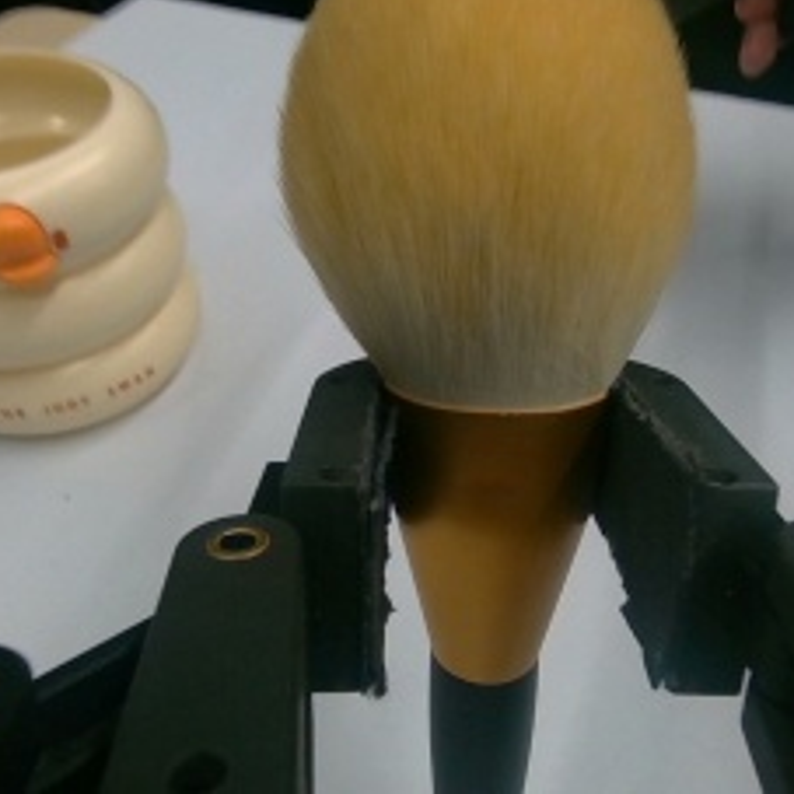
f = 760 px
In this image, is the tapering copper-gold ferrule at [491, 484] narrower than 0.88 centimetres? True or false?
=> False
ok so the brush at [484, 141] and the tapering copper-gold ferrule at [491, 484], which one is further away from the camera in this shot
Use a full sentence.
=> Of the brush at [484, 141] and the tapering copper-gold ferrule at [491, 484], the more distant from the viewpoint is the tapering copper-gold ferrule.
